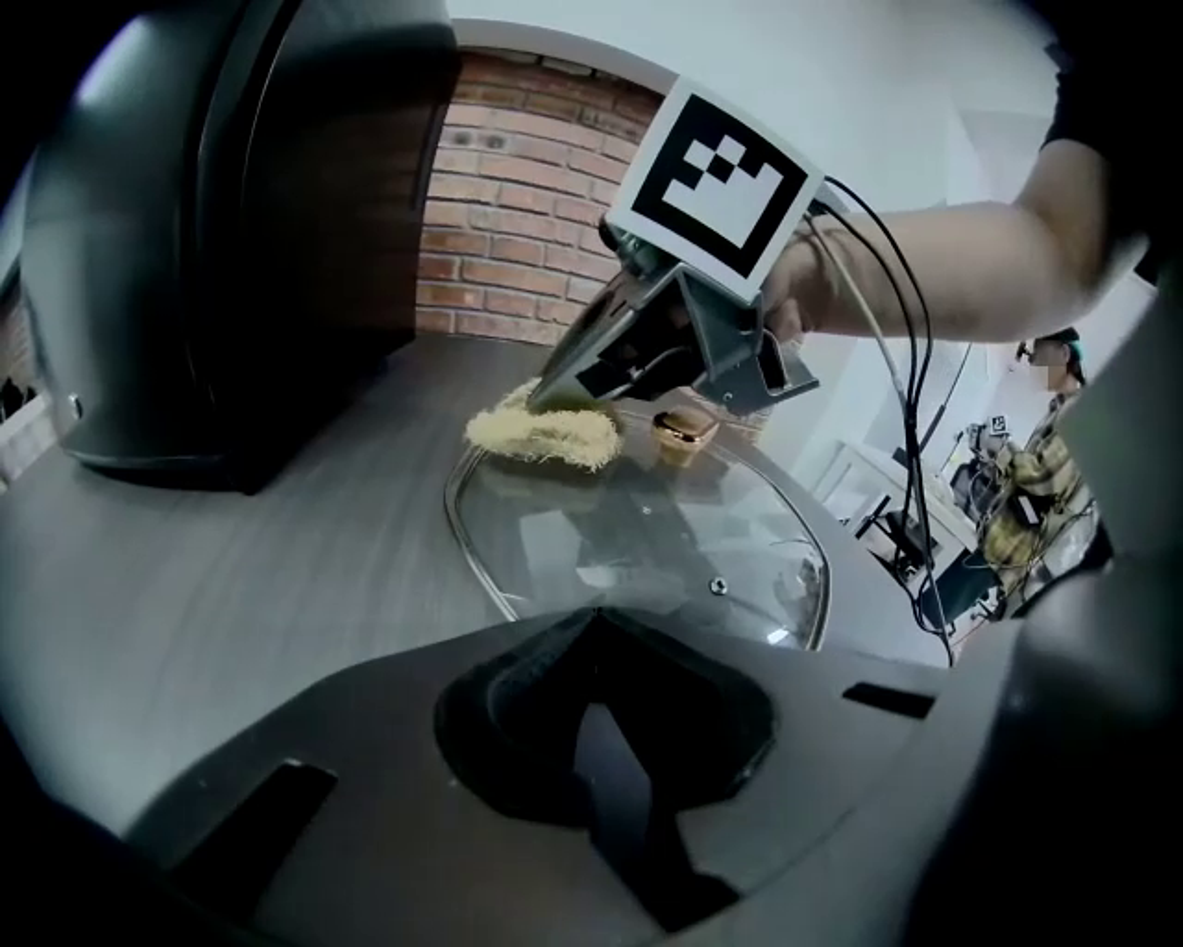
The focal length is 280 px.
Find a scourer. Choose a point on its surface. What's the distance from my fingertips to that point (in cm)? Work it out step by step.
Where the fingertips would meet: pixel (610, 600), depth ~ 11.0 cm
Scourer: pixel (542, 435), depth ~ 16.6 cm
Forward = object depth - fingertip depth = 16.6 - 11.0 = 5.6 cm
Right of the fingertips ~ -3.8 cm
Down from the fingertips ~ -7.6 cm
Total distance = sqrt(forward**2 + right**2 + down**2) = sqrt(5.6**2 + (-3.8)**2 + (-7.6)**2) = 10.2 cm
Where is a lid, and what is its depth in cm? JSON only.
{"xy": [636, 553], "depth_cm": 17.1}
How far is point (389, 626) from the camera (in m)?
0.098
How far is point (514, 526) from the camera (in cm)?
16.8
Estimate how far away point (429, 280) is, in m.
0.495
